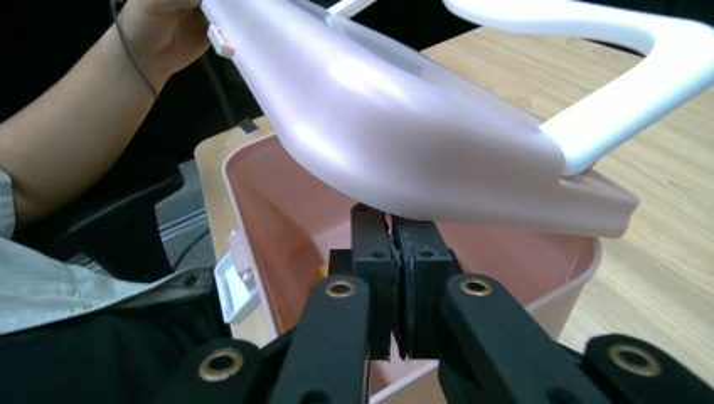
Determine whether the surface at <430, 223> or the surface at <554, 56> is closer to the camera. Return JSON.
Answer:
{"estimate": "surface at <430, 223>"}
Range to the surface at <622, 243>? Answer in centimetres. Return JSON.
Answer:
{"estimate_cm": 30.1}
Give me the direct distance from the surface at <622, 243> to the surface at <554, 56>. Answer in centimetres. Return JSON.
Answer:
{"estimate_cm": 34.7}
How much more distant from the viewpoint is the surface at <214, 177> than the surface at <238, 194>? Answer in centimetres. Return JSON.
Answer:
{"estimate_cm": 21.0}
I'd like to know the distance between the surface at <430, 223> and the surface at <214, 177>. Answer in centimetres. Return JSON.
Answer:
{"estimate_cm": 44.3}
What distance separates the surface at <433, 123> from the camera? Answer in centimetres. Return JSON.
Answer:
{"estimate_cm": 8.2}
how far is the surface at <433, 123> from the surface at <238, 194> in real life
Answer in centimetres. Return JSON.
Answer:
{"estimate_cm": 22.0}
